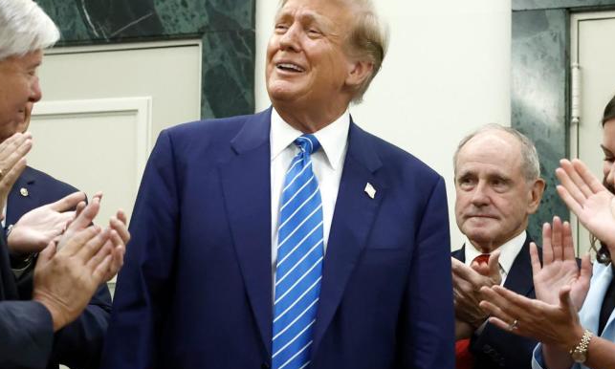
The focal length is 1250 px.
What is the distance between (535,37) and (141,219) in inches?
70.4

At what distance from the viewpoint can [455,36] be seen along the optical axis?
390cm

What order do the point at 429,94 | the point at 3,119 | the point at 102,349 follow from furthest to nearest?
the point at 429,94 > the point at 102,349 > the point at 3,119

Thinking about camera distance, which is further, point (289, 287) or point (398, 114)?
point (398, 114)

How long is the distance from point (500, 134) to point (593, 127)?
2.60ft

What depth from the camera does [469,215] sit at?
9.85 ft

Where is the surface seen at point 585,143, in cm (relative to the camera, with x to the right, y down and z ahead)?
(84, -12, 378)

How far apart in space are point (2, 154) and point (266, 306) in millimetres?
718

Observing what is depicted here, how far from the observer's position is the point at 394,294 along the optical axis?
2442 millimetres

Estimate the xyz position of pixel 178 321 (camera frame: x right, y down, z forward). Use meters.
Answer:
(-0.25, 0.26, 2.37)

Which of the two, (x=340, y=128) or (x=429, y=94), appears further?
(x=429, y=94)

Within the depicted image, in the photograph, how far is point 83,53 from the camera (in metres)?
4.18

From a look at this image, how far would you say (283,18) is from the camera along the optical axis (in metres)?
2.67

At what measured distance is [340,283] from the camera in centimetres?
237

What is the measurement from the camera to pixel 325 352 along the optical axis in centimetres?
233

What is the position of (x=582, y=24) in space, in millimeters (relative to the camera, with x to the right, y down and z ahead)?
(834, -486, 3842)

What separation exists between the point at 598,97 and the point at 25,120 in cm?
207

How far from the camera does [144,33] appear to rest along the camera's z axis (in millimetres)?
4087

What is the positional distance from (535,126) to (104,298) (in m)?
1.59

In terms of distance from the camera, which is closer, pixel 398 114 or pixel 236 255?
pixel 236 255

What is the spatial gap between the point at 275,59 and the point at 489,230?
0.72 metres

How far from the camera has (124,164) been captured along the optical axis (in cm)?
409

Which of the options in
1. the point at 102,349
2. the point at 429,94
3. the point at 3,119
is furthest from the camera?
the point at 429,94
